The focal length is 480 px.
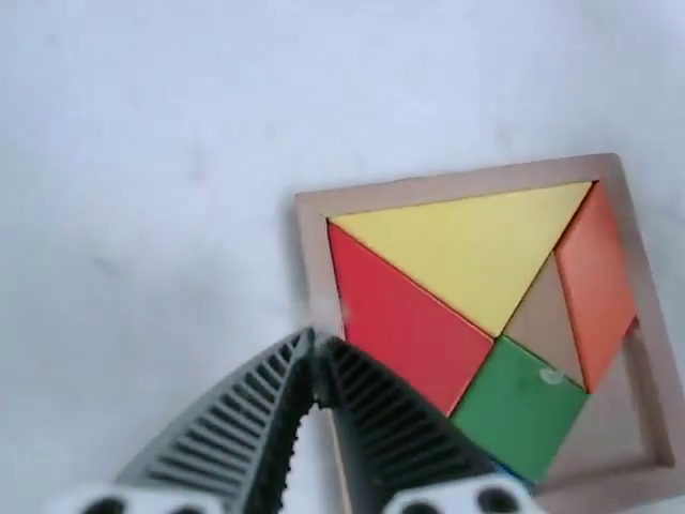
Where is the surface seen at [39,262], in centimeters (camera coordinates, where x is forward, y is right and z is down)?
(15.7, -9.8, 0.2)

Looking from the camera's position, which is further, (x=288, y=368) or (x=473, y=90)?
(x=473, y=90)

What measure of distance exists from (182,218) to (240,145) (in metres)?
0.033

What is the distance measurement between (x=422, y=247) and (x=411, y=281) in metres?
0.012

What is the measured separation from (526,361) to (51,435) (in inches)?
5.91

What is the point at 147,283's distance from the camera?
159 mm

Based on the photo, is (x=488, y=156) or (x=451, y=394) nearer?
(x=451, y=394)

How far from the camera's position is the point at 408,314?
0.508 feet

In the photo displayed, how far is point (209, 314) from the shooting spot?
15.9 cm

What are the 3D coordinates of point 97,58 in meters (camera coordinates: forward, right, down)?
(0.170, -0.086, -0.070)

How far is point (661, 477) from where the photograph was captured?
157mm

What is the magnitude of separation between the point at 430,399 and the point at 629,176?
0.375 feet

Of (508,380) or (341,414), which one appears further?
(508,380)

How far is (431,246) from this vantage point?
0.159 meters

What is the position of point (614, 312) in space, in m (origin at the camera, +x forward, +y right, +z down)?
(0.161, 0.090, 0.018)

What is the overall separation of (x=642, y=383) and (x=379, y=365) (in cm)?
10.8

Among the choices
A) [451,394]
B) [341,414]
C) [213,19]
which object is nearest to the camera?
[341,414]

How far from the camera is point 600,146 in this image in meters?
0.183

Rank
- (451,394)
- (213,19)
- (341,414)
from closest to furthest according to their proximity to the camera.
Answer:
(341,414), (451,394), (213,19)

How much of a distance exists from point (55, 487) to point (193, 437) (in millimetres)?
91

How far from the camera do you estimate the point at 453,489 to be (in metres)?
0.076

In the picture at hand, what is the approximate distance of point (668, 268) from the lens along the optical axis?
0.586 feet

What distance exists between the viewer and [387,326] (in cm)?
15.4
